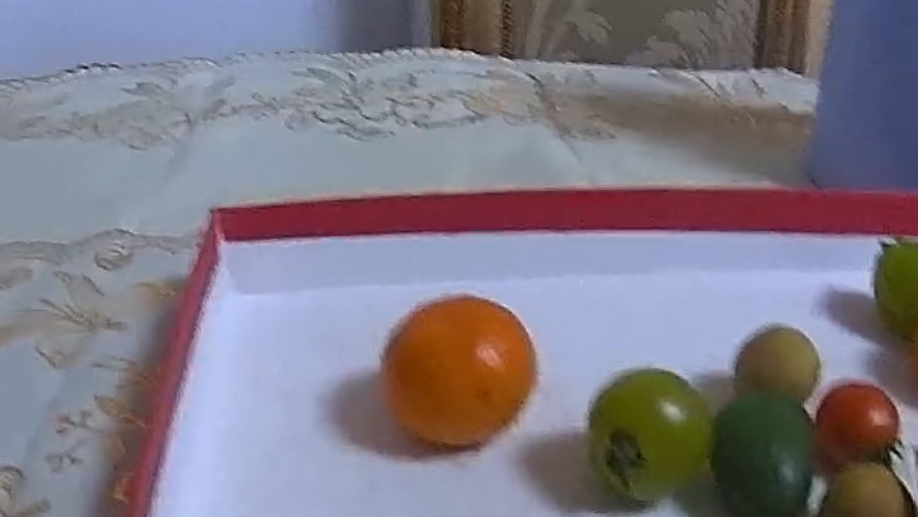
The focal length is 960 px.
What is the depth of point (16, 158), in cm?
50.2
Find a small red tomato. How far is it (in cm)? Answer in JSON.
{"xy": [854, 420], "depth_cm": 24.4}
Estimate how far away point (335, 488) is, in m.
0.259
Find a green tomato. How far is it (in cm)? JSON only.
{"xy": [648, 426], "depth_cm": 23.1}
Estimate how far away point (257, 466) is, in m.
0.270
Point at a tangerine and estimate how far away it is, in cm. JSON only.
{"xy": [455, 362], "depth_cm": 25.2}
